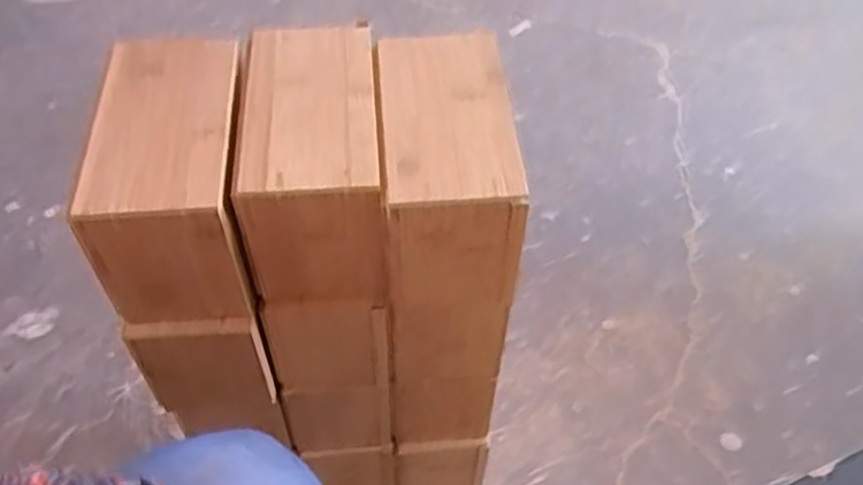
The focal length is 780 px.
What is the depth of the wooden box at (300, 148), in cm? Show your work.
Edge pixels: (300, 30), (313, 298)
Real size ≈ 17.1 cm
Size in pixels = √((313 − 300)² + (298 − 30)²) = 268 px
Distance from the camera = focal length × real size ÷ size in pixels = 780 × 17.1 ÷ 268 = 49.8 cm
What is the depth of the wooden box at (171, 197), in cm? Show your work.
Edge pixels: (149, 39), (163, 320)
Real size ≈ 17.3 cm
Size in pixels = √((163 − 149)² + (320 − 39)²) = 281 px
Distance from the camera = focal length × real size ÷ size in pixels = 780 × 17.3 ÷ 281 = 48.0 cm
